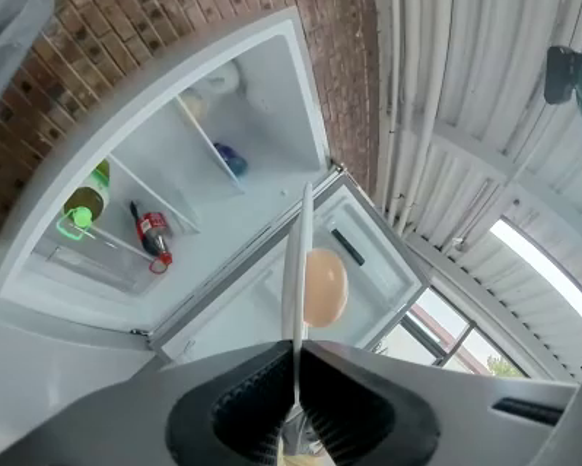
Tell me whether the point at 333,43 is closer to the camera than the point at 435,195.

Yes.

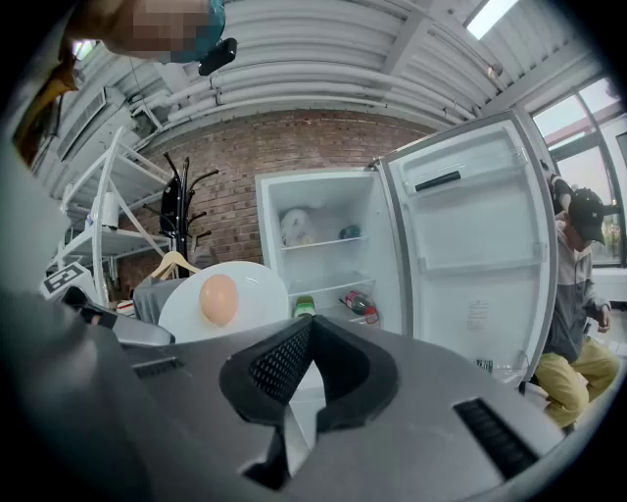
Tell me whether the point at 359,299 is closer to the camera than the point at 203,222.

Yes.

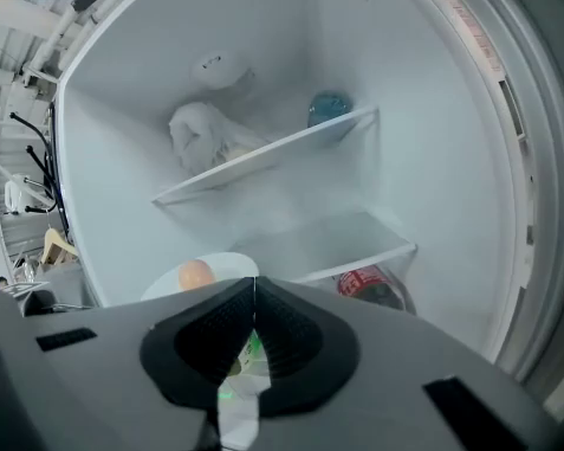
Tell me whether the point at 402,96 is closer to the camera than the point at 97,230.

Yes.

